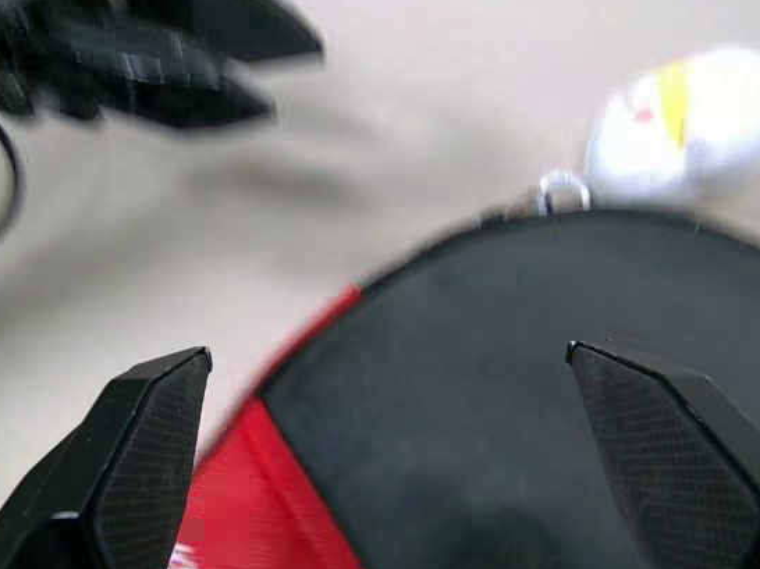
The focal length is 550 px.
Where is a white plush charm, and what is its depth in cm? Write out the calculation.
Location: (679, 141)
Edges: (662, 69), (707, 198)
Size in pixels = sqrt((707 - 662)**2 + (198 - 69)**2) = 137 px
Physical size ~ 5.3 cm
Depth = focal length * physical size / size in pixels = 550 * 5.3 / 137 = 21.3 cm
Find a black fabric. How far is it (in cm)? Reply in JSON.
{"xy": [432, 415], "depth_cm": 17.3}
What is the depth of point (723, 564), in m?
0.064
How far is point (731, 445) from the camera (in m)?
0.065
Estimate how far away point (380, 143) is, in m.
0.272
